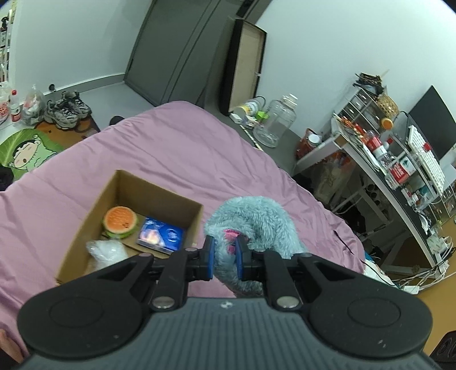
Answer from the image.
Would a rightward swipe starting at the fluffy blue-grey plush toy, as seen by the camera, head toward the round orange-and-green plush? No.
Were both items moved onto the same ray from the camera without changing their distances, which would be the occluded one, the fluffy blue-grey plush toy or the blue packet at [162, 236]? The blue packet.
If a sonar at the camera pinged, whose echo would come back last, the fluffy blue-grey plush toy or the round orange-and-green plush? The round orange-and-green plush.
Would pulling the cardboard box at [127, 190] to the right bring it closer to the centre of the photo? Yes.
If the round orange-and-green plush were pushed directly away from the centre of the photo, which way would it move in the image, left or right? Left.
